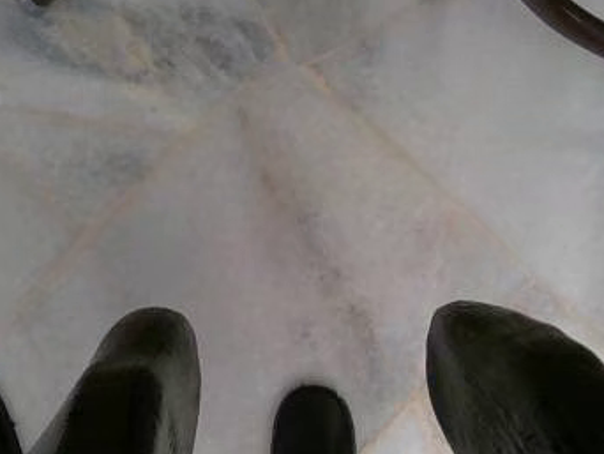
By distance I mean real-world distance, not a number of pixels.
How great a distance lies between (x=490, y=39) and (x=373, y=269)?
23.3cm

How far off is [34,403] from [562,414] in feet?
2.078

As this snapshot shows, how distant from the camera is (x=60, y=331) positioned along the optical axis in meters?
0.632

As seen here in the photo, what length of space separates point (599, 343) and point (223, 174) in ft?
1.202

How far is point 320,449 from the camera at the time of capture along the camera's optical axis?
58.5 cm

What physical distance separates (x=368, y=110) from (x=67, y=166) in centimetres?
28.2

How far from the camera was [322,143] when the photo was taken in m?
0.658

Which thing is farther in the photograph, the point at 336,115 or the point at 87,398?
the point at 336,115

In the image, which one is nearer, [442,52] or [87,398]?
[87,398]

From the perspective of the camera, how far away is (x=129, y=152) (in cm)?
65.5

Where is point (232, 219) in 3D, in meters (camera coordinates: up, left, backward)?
(0.006, 0.065, -0.648)

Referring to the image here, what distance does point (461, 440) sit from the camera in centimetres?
9.0

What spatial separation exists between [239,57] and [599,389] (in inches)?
24.70

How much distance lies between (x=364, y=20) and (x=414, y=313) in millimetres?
271

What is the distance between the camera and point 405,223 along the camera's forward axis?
2.132 feet

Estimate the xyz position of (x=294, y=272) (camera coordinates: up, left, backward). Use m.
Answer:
(-0.042, 0.008, -0.642)

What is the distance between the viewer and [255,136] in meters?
0.659

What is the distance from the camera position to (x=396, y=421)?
62.4 centimetres

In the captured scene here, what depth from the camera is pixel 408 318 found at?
0.638 meters

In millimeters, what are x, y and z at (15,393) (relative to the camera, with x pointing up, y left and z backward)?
(-153, 265, -624)
